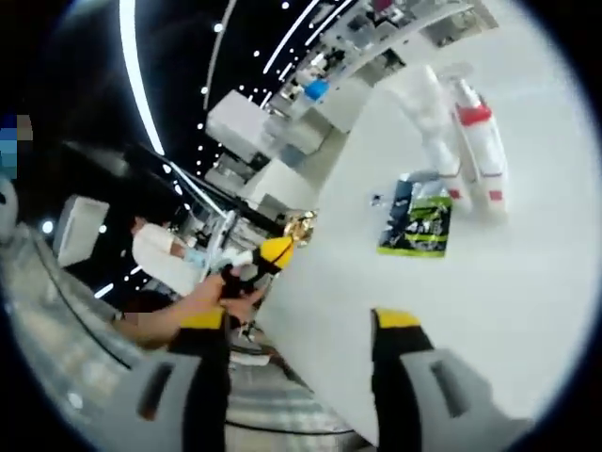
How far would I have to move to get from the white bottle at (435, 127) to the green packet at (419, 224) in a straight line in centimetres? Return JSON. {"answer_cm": 15.5}
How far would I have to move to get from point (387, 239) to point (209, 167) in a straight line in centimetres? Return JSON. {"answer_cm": 537.9}
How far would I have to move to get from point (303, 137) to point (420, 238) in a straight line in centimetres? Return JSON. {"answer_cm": 343.6}
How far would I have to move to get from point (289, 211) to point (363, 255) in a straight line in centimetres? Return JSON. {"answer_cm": 180.2}
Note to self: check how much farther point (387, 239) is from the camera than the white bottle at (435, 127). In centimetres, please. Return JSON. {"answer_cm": 15.5}
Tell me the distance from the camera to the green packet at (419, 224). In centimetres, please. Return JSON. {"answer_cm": 25.4}
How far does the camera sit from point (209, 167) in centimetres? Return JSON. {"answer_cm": 474.5}
